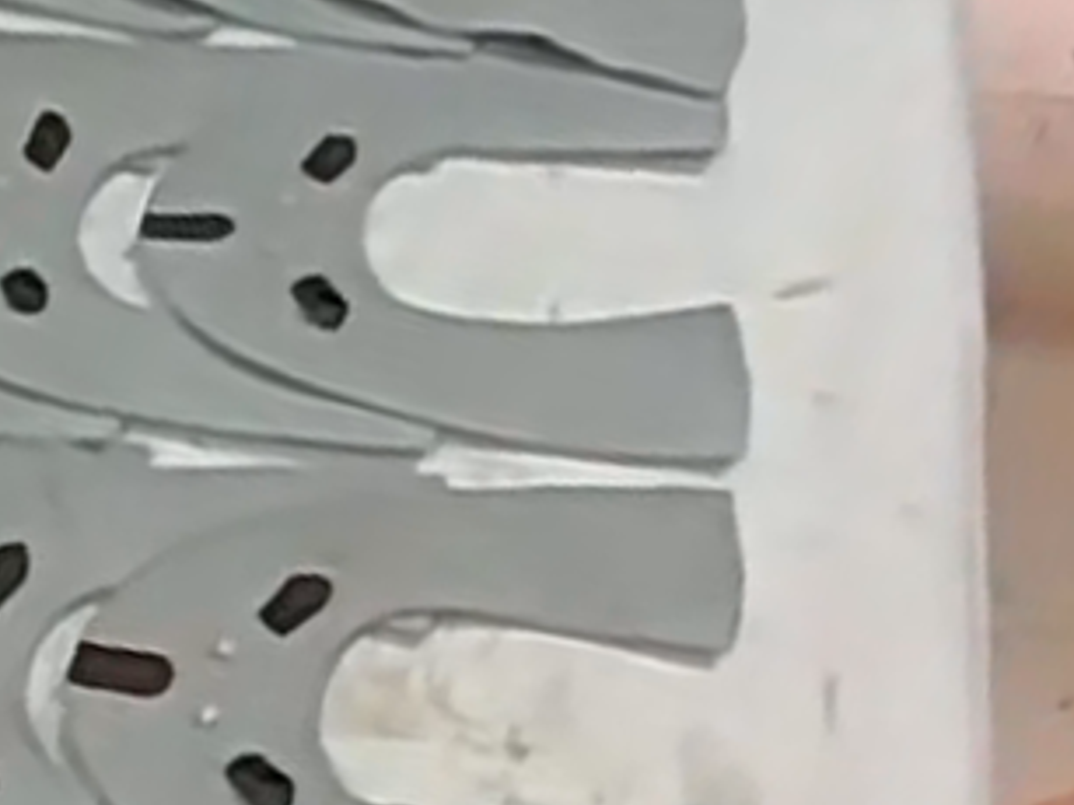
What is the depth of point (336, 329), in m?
0.693
